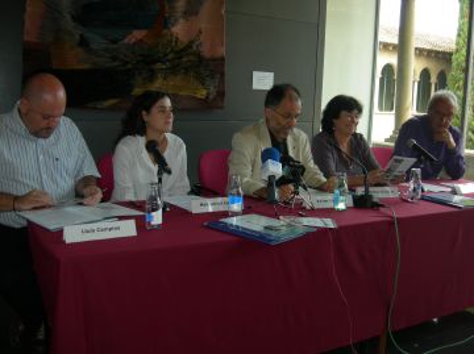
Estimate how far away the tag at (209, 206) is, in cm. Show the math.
Opposite edges: (190, 206), (227, 204)
True span ≈ 18.0 cm
Apparent span = √((227 - 190)² + (206 - 204)²) = 37 px
Focal length ≈ 490 px
Distance = focal length × true span / apparent span = 490 × 18.0 / 37 = 238.4 cm
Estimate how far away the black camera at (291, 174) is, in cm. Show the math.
Opposite edges: (282, 155), (297, 190)
True span ≈ 16.4 cm
Apparent span = √((297 - 282)² + (190 - 155)²) = 38 px
Distance = focal length × true span / apparent span = 490 × 16.4 / 38 = 211.5 cm
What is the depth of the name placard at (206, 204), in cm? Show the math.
Opposite edges: (190, 206), (227, 204)
True span ≈ 18.0 cm
Apparent span = √((227 - 190)² + (206 - 204)²) = 37 px
Distance = focal length × true span / apparent span = 490 × 18.0 / 37 = 238.4 cm
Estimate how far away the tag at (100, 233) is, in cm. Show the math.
Opposite edges: (63, 235), (136, 226)
True span ≈ 27.6 cm
Apparent span = √((136 - 63)² + (235 - 226)²) = 74 px
Distance = focal length × true span / apparent span = 490 × 27.6 / 74 = 182.8 cm
